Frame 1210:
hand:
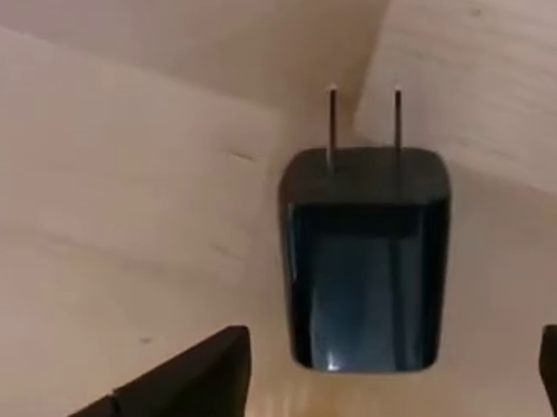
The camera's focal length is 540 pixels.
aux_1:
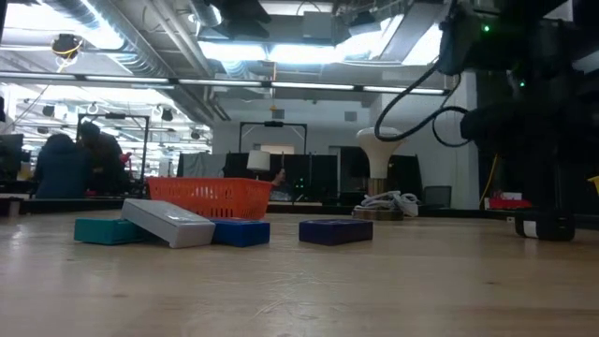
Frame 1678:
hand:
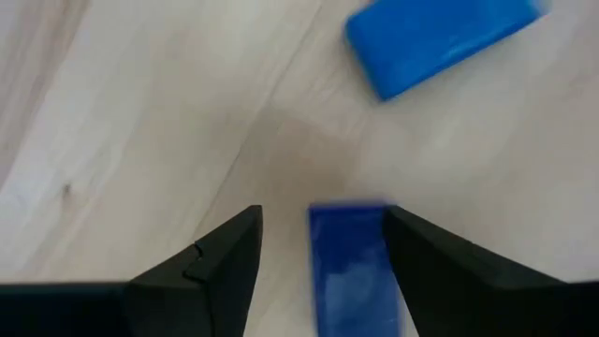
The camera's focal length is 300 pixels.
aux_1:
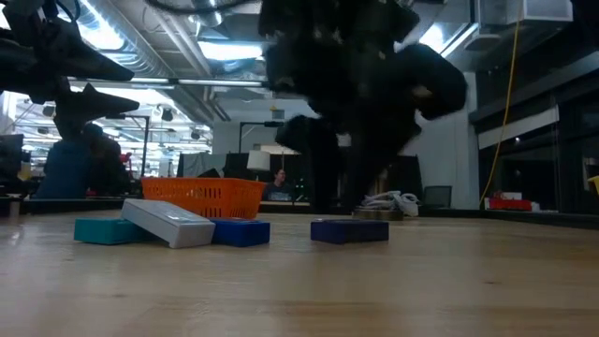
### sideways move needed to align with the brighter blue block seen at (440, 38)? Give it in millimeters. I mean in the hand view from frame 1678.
41 to the right

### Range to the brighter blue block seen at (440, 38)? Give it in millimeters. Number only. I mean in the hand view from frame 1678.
109

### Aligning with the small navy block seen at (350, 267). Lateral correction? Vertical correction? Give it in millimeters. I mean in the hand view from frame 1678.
10 to the right, 21 down

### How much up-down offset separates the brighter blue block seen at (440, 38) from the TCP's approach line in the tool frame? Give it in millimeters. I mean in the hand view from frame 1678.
61 up

